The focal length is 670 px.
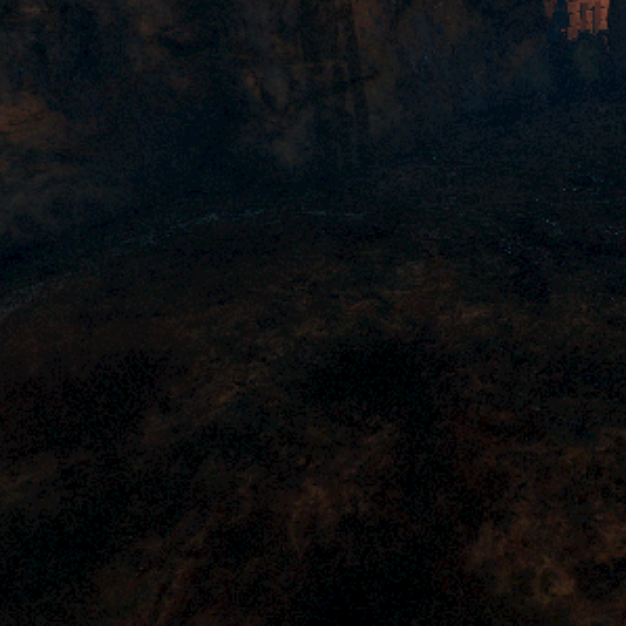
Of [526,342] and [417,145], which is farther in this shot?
[417,145]

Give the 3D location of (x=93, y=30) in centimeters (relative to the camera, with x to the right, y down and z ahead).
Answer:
(-202, -267, 634)

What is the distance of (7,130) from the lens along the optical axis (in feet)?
18.8

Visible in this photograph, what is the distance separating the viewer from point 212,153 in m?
6.84

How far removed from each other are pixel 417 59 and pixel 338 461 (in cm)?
461

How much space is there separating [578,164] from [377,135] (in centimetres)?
188

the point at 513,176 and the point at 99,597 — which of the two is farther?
the point at 513,176

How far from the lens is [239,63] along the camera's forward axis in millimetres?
5990

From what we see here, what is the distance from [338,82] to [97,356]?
331 cm

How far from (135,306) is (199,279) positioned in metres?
0.40

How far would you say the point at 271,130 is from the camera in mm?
6168

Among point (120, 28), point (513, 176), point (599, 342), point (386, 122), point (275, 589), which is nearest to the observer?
point (275, 589)

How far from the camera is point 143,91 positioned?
264 inches

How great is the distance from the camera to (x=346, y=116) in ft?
19.6

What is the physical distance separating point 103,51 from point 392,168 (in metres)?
3.05

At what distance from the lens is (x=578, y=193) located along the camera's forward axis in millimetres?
5031

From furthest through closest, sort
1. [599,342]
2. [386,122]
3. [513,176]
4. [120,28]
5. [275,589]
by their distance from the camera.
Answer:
[120,28] → [386,122] → [513,176] → [599,342] → [275,589]

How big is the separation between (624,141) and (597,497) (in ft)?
15.1

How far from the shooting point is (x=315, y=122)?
240 inches

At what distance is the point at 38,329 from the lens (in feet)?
13.7

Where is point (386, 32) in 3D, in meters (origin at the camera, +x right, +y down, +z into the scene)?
(0.68, -2.65, 5.95)

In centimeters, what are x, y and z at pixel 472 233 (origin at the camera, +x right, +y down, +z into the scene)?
(110, -55, 447)

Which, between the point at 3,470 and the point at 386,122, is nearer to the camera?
the point at 3,470
